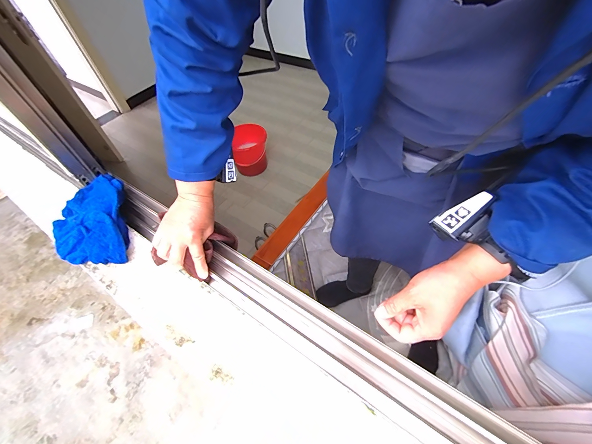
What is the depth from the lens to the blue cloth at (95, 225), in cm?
52.8
